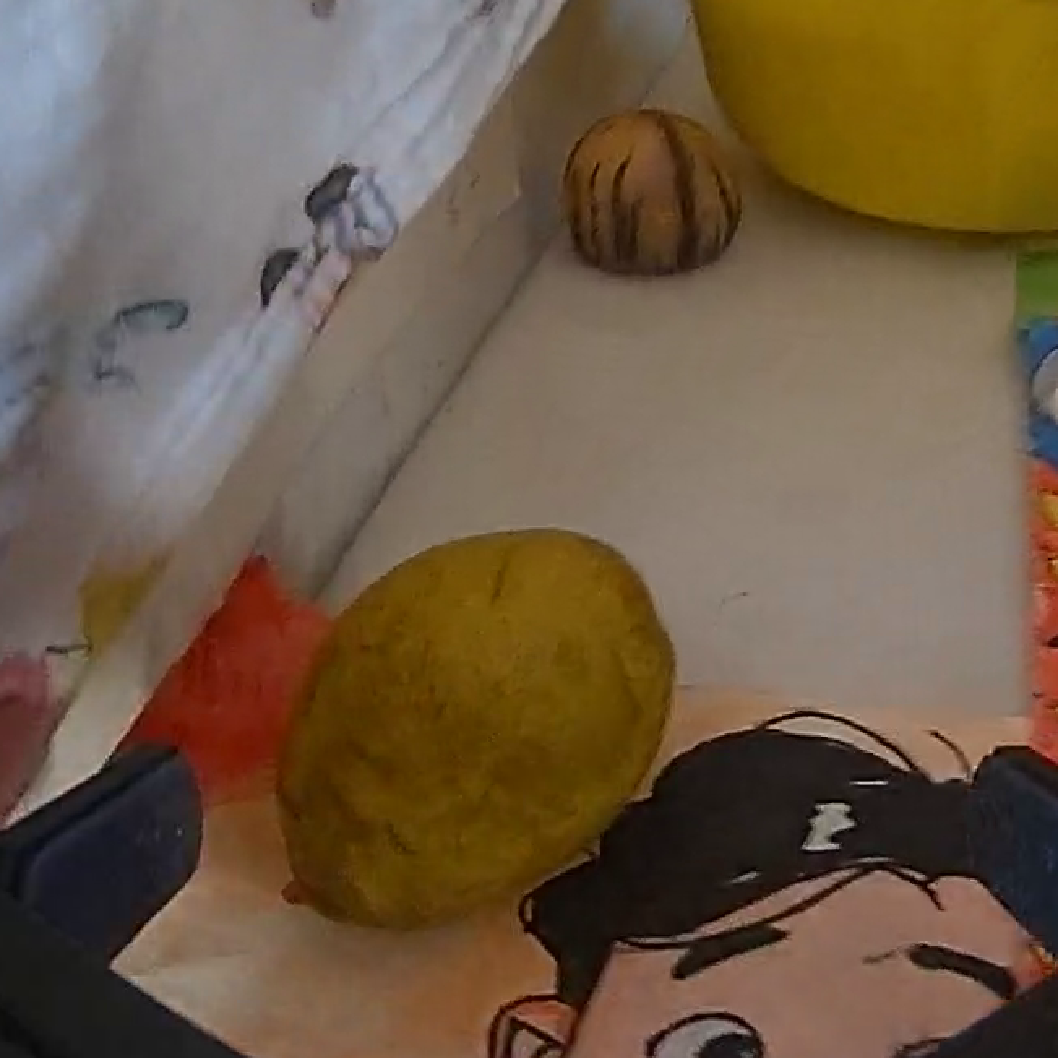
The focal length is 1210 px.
### Report the depth value at the small brown fruit near (651, 190). Answer in a sentence.
The z-distance from the camera to the small brown fruit near (651, 190) is 33.1 centimeters.

### Before I do anything, I need to know how wide the small brown fruit near (651, 190) is. Answer in a sentence.
The small brown fruit near (651, 190) is roughly 5.1 centimeters across.

